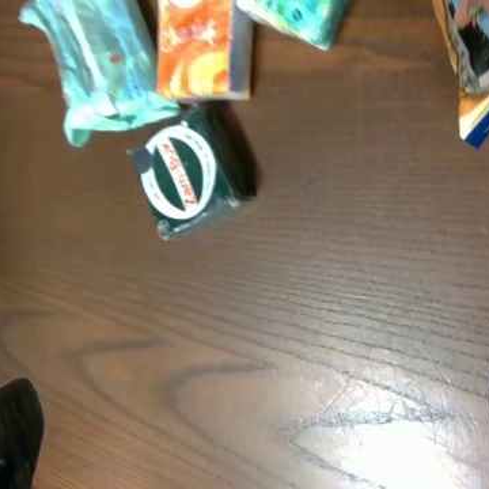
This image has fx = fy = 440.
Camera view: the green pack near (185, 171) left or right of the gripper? left
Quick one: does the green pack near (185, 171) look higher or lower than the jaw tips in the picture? higher
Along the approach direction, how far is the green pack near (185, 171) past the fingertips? ~18.7 centimeters
